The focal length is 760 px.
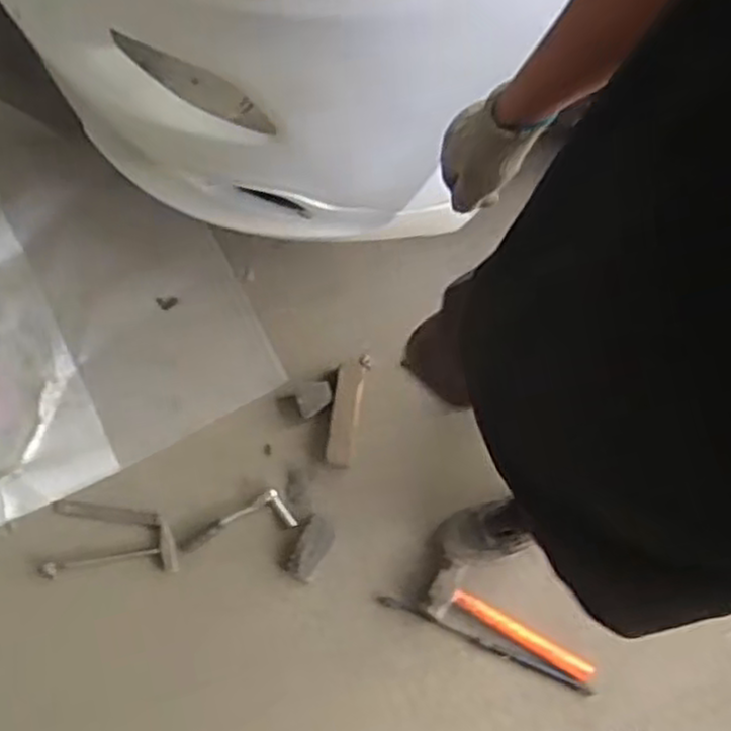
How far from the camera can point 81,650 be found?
135.4 cm

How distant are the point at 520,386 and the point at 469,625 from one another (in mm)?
865

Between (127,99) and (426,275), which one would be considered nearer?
(127,99)

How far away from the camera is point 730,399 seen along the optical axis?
1.782 ft

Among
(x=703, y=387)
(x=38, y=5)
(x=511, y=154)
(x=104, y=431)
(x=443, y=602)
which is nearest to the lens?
(x=703, y=387)

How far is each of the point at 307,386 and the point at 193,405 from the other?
227 mm

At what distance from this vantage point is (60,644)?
1.354 metres

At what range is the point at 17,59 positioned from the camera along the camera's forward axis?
5.278ft

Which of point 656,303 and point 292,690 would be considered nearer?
point 656,303

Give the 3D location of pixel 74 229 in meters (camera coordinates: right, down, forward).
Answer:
(-0.598, -0.280, 1.565)

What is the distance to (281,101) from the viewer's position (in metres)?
0.928

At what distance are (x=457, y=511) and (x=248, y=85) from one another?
2.790ft

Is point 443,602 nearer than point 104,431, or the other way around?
point 443,602

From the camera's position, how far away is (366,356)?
1.486 meters

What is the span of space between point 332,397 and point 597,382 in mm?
909

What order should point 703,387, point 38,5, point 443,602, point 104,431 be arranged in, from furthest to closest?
point 104,431, point 443,602, point 38,5, point 703,387

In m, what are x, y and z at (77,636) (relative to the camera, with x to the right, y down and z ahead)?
(-0.526, 0.494, 1.354)

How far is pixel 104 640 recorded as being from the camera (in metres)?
1.351

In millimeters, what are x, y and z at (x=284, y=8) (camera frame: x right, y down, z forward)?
(-85, -374, 818)

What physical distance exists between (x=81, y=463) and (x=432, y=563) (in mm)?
685

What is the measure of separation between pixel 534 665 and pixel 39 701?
2.960ft

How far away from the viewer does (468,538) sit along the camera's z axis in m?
1.337

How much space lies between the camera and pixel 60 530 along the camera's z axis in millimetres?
1376
